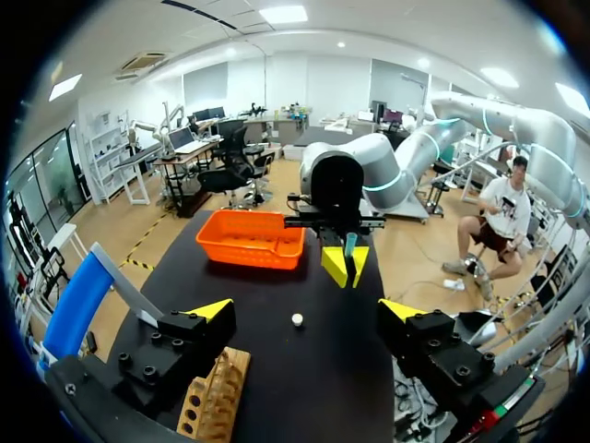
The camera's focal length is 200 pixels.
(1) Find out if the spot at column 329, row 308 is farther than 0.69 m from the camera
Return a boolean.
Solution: False
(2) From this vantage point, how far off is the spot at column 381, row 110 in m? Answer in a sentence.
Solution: The spot at column 381, row 110 sits 3.863 m from the camera.
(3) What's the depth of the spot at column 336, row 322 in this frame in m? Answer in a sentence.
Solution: Along the camera's viewing axis, the spot at column 336, row 322 is 0.406 m out.
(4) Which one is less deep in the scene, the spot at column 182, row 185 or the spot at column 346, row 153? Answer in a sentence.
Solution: Comparing the spot at column 182, row 185 with the spot at column 346, row 153, the nearer to the camera is the spot at column 346, row 153.
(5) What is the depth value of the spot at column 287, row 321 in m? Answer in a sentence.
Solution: From the viewpoint of this photo, the spot at column 287, row 321 is 0.406 m away.
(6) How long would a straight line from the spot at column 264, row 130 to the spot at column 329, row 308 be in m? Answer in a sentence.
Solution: The actual distance between the spot at column 264, row 130 and the spot at column 329, row 308 is close to 3.833 m.
